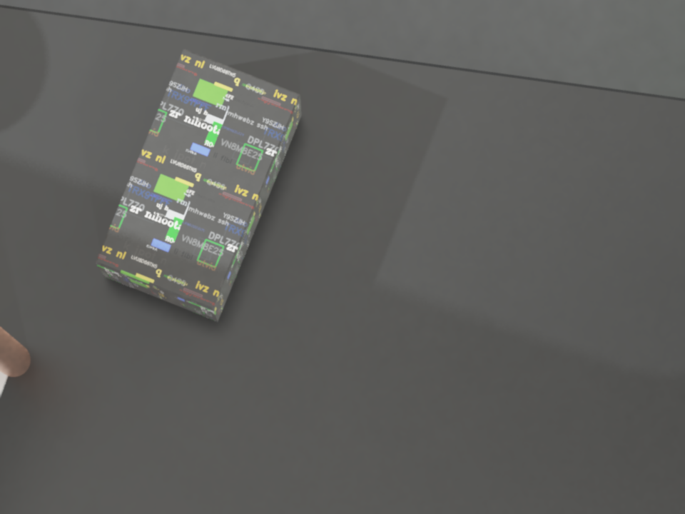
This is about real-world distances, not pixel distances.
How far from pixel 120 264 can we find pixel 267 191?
10.5cm

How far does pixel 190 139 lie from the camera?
5.127ft

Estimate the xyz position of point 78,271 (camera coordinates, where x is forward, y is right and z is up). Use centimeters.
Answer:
(162.3, -15.1, -0.8)

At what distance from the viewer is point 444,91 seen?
1.636m

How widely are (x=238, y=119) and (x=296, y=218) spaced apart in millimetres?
88

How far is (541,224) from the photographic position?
1627mm

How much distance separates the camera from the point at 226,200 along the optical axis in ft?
5.114

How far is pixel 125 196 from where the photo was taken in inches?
61.37

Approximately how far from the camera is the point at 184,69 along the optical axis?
61.71 inches

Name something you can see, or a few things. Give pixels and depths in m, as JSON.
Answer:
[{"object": "box", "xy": [200, 185], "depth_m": 1.560}]

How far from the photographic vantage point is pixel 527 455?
1611mm

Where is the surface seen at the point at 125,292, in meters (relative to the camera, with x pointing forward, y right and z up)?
(1.621, -0.124, -0.020)

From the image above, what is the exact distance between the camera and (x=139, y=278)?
155.3 centimetres

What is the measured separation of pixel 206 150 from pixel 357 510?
22.3 centimetres

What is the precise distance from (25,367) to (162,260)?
0.112 metres
